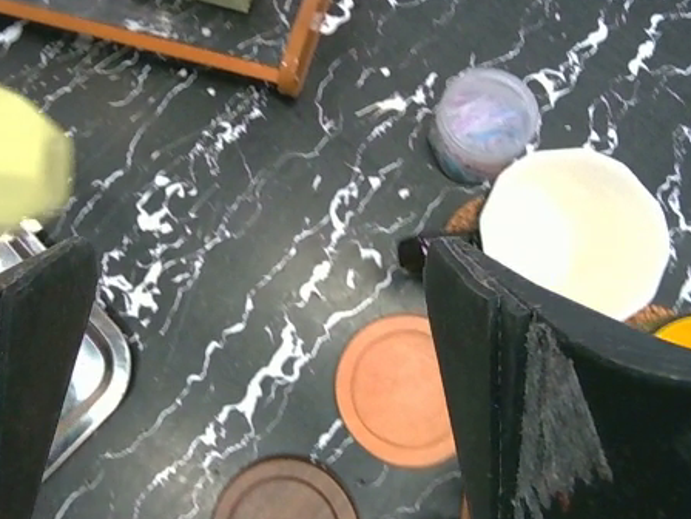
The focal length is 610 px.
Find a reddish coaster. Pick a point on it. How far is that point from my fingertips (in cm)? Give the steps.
Where the fingertips would meet: pixel (259, 248), depth ≈ 14.9 cm
Reddish coaster: pixel (389, 383), depth ≈ 37.2 cm
Ahead = object depth - fingertip depth = 37.2 - 14.9 = 22.3 cm
Right of the fingertips ≈ 6.8 cm
Down from the fingertips ≈ 10.8 cm
Straight-line distance = √(ahead² + right² + down²) = √(22.3² + 6.8² + 10.8²) = 25.7 cm
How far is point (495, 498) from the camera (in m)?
0.103
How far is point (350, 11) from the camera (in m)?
0.452
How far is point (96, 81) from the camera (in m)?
0.450
